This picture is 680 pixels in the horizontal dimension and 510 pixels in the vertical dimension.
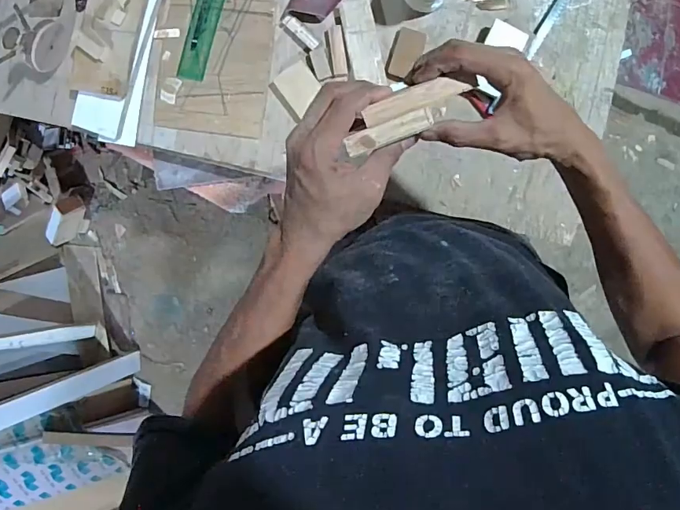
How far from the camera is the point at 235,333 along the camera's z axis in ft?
1.324

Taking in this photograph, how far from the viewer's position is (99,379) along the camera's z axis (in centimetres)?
163.7

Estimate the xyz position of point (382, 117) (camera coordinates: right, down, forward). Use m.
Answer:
(0.032, -0.104, 0.357)

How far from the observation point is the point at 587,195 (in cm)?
36.4

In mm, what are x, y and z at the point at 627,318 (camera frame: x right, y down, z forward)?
(260, 62, 382)

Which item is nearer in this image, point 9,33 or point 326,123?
point 326,123

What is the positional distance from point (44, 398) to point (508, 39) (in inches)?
67.56

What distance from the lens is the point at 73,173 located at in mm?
1524

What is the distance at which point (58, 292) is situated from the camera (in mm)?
1604

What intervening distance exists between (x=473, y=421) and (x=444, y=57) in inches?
9.96

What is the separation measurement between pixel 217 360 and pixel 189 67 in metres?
0.472

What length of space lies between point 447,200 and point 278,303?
1.244 feet

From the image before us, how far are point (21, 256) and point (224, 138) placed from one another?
1.243m

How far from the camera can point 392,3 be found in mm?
622

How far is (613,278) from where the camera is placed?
1.258ft

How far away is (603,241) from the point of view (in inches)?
14.74

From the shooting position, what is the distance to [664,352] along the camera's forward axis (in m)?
0.350

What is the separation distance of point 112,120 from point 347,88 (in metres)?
0.503

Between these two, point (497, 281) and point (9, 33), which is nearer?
point (497, 281)

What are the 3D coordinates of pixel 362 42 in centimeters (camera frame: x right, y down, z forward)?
(2.9, -29.1, 61.9)
